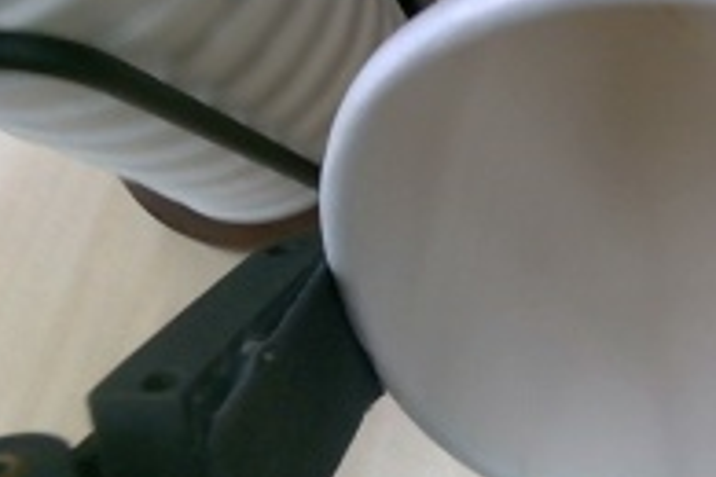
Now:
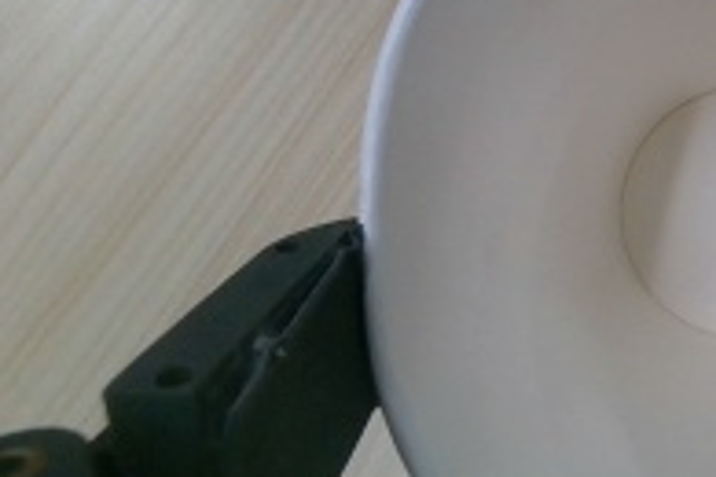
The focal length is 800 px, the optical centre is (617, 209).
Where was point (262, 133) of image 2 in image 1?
out of view
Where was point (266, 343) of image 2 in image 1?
on the gripper
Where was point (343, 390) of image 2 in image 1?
on the gripper
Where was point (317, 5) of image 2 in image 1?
[0, 299]
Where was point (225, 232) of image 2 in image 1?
out of view
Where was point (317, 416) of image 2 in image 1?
on the gripper
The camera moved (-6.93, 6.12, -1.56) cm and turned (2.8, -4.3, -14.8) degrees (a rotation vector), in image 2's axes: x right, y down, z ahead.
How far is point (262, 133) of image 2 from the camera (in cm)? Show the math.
Same point in image 1: out of view, so can't triangulate
Depth ~ 25.1 cm
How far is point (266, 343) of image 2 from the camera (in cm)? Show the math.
Same point in image 1: it moves with the camera, so can't triangulate
Depth ~ 6.9 cm
